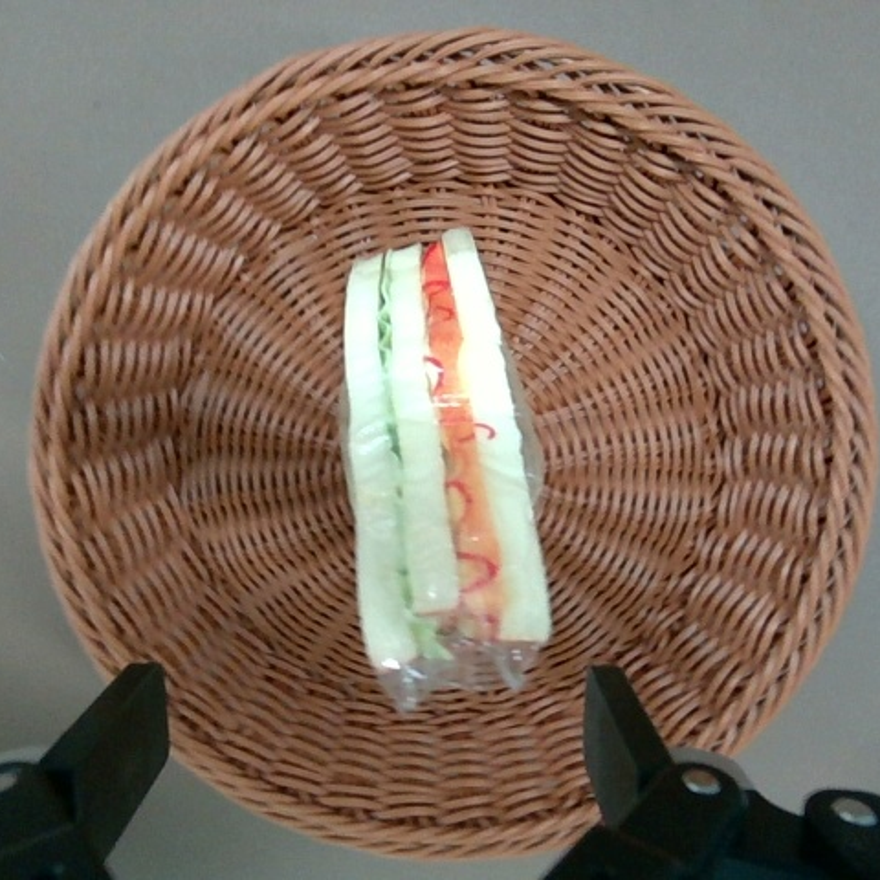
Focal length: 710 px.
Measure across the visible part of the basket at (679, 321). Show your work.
Physical span: about 28.8 cm
Opposite edges: (84, 646), (815, 232)
Apparent span = sqrt((815 - 84)^2 + (646 - 232)^2) = 840 px
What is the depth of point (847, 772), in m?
0.32
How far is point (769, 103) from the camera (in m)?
0.27
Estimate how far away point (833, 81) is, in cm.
27.2
